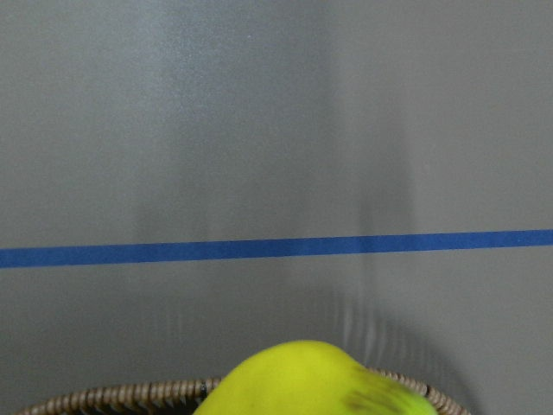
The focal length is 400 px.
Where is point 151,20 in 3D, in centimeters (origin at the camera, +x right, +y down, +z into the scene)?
(-7.1, -10.5, 22.5)

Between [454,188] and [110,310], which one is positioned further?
[454,188]

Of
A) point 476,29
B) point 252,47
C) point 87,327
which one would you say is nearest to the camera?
point 87,327

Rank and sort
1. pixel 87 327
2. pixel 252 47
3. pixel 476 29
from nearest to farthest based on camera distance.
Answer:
pixel 87 327
pixel 252 47
pixel 476 29

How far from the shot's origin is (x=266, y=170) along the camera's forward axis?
231 millimetres

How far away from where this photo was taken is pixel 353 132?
0.239 m

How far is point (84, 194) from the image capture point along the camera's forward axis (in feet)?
0.707

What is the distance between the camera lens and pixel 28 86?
0.703ft

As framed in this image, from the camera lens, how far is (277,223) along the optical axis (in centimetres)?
23.0

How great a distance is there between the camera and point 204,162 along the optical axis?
226 mm

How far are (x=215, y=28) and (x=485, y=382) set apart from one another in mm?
266

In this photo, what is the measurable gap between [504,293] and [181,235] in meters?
0.201

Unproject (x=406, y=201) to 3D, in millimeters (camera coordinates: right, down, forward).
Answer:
(79, -3, 242)

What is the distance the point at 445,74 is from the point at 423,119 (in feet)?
0.108

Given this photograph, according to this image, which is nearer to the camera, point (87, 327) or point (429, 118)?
point (87, 327)

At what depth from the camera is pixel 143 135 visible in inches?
8.73

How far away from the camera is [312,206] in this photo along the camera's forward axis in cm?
23.4

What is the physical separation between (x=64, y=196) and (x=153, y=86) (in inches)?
3.03

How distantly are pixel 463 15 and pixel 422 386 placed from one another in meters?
0.223

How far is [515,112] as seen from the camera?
10.08 inches

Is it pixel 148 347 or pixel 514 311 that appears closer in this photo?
pixel 148 347

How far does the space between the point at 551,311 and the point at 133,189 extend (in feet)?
0.877

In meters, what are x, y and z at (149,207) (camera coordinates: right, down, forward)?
(-0.070, 0.001, 0.220)
